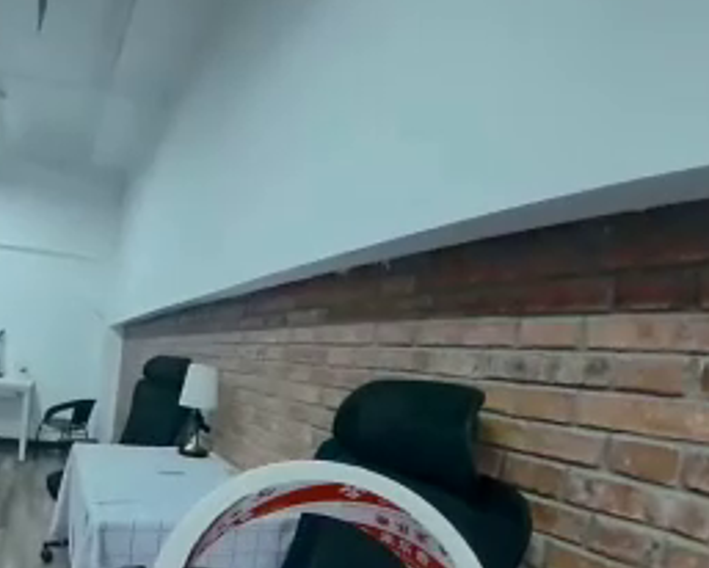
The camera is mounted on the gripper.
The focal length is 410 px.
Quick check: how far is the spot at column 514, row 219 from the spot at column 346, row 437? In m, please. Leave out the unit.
0.519
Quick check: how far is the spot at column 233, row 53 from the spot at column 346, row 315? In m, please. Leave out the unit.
1.405
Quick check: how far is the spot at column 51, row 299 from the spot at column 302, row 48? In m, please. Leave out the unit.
3.510
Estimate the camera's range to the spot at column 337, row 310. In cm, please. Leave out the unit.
120.5
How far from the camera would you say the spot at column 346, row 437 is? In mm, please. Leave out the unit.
866
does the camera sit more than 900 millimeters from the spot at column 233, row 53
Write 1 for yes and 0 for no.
1
